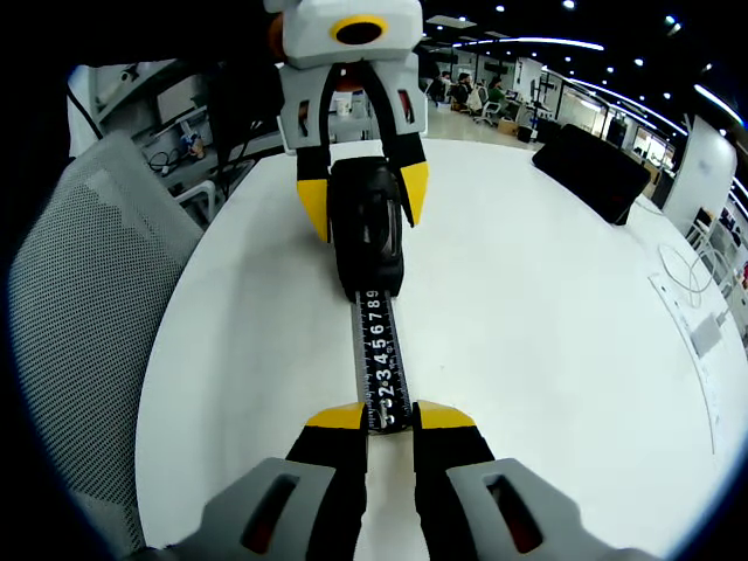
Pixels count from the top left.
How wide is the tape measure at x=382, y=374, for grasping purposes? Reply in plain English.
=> Measured across, the tape measure at x=382, y=374 comes to 2.2 centimeters.
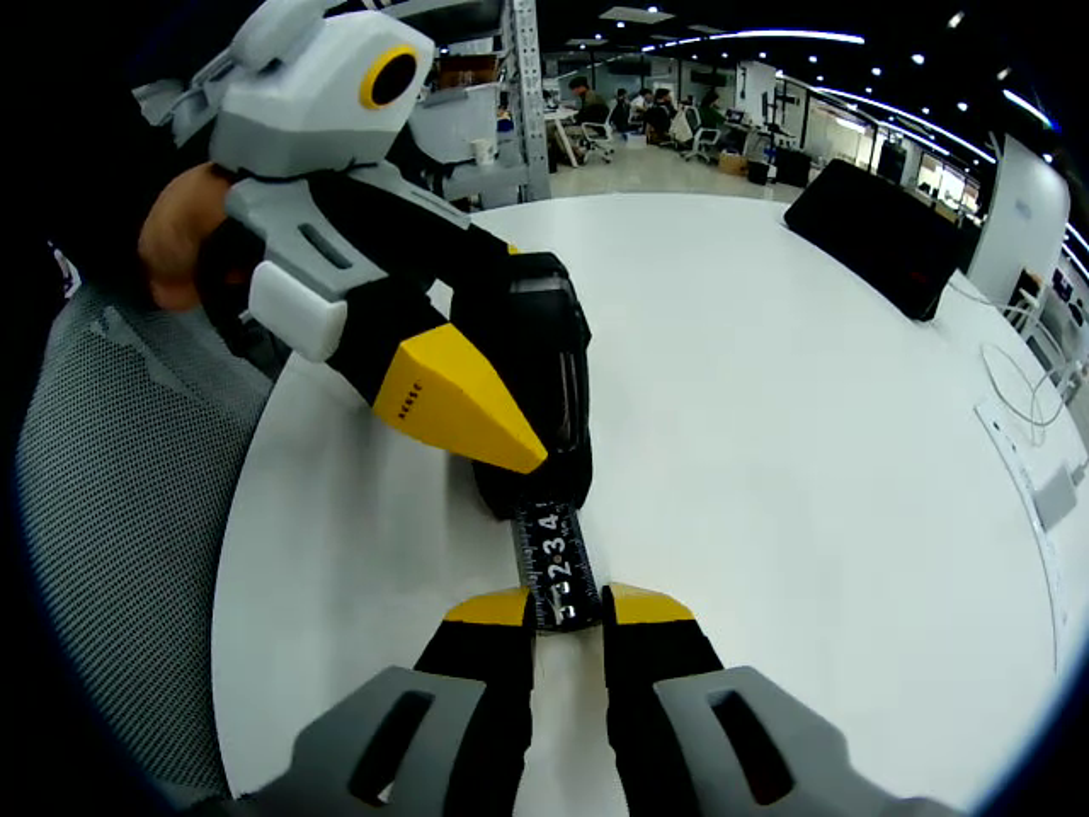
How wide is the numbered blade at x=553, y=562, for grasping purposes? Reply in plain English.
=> Measured across, the numbered blade at x=553, y=562 comes to 2.4 centimeters.
